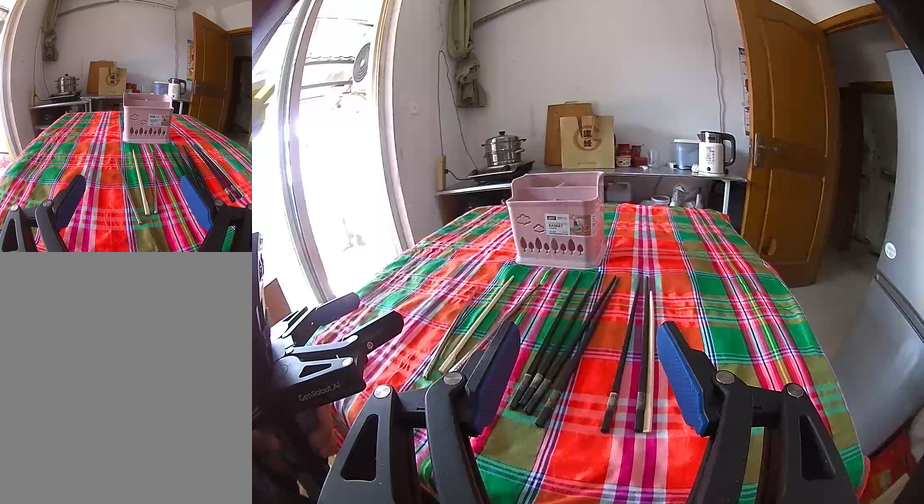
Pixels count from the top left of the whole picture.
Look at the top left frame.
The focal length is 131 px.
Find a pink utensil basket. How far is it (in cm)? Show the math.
Location: (147, 118)
Endpoints: (123, 117), (171, 119)
Apparent size = √((171 − 123)² + (119 − 117)²) = 48 px
True size ≈ 13.9 cm
Distance = focal length × true size / apparent size = 131 × 13.9 / 48 = 37.9 cm
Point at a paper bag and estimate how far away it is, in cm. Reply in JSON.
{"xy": [112, 81], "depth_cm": 134.0}
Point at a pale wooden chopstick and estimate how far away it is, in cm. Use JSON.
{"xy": [140, 180], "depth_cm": 24.2}
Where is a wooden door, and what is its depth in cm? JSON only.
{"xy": [209, 72], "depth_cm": 126.3}
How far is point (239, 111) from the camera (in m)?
2.635
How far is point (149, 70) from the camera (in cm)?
157.9
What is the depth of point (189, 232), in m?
0.139
